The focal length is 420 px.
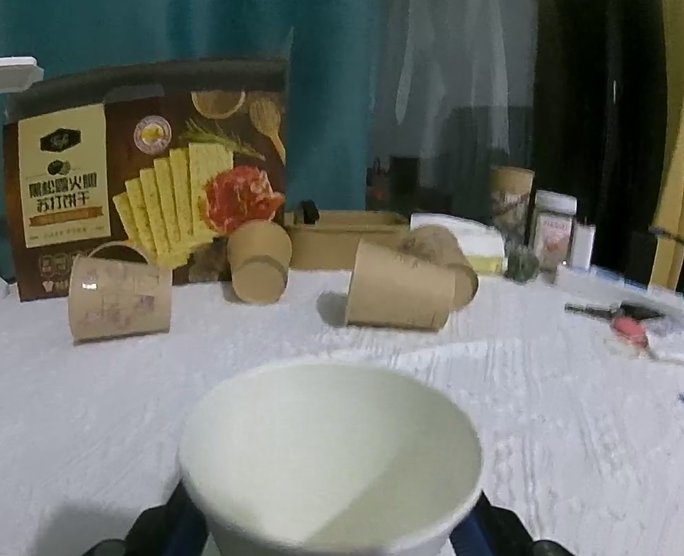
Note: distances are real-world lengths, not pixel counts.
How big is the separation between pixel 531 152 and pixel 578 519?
3.999ft

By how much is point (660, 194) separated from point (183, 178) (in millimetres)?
933

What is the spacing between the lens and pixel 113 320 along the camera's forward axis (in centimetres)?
29.9

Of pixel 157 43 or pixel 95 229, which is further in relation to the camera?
pixel 157 43

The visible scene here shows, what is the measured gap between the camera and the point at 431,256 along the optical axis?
0.404 m

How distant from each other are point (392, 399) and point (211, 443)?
54 mm

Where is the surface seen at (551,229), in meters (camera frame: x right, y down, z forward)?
(0.306, -0.081, 0.564)

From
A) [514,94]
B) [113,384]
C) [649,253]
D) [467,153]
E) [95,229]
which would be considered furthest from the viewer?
[467,153]

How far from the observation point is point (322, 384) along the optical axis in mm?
123

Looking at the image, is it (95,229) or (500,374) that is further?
(95,229)

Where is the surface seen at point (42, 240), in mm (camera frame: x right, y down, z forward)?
(-338, -60, 392)

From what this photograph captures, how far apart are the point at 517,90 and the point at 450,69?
0.765 feet

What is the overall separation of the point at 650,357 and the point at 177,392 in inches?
16.28

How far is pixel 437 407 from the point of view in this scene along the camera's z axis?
0.111 meters

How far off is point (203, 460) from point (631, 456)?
0.244 meters

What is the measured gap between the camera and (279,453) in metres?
0.118

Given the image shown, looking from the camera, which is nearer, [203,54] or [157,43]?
[157,43]

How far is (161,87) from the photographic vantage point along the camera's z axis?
1.285 feet

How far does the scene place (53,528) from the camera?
0.130 metres

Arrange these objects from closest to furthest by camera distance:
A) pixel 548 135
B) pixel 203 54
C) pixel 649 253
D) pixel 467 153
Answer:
pixel 649 253 → pixel 203 54 → pixel 548 135 → pixel 467 153

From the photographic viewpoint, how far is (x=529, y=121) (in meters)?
1.155

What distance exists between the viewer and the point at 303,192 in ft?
1.918

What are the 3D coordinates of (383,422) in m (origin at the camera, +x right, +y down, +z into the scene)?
(0.013, 0.043, 0.120)
